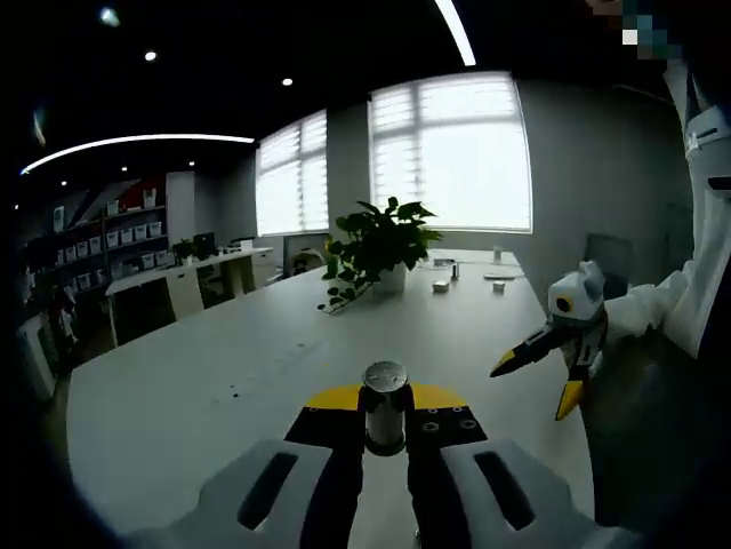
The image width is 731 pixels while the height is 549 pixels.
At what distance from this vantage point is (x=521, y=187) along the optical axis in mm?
1995

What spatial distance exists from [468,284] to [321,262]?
1297 mm

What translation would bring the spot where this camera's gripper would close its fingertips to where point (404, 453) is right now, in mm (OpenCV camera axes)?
(27, 168, 141)

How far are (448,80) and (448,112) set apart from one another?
1.495ft

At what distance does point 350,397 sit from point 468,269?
127.6 centimetres

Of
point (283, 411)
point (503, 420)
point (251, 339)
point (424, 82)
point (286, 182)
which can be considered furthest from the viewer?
point (286, 182)

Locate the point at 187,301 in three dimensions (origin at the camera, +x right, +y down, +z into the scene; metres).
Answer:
(-2.196, 0.245, 2.093)

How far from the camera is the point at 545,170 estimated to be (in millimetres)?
1792

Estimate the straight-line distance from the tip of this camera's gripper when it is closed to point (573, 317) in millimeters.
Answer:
272

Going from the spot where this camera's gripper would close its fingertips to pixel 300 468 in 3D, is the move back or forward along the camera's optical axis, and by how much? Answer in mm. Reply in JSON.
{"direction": "back", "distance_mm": 68}

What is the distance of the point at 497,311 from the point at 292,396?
61.8 cm

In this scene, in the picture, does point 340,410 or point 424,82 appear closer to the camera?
point 340,410

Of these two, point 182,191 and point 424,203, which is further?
point 182,191

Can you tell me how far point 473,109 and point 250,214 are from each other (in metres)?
4.12

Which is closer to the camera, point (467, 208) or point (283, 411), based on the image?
point (283, 411)

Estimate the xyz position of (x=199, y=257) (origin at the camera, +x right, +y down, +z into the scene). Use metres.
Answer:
(-2.651, -0.318, 2.786)

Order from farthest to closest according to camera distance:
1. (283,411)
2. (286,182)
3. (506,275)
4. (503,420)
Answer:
(286,182), (506,275), (283,411), (503,420)

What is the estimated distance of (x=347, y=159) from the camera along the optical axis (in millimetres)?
2761

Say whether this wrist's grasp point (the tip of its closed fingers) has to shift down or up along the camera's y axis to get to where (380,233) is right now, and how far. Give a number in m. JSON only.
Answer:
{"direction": "up", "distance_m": 0.221}

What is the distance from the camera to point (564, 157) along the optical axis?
5.377 feet

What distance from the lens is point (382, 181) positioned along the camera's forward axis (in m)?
2.67

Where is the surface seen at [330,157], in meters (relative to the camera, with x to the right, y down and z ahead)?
(-0.673, -1.623, 2.873)

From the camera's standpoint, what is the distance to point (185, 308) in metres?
2.06

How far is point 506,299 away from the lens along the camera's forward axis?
790mm

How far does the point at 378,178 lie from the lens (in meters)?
2.68

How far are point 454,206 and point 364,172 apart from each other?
1.14 m

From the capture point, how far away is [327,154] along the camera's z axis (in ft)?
9.47
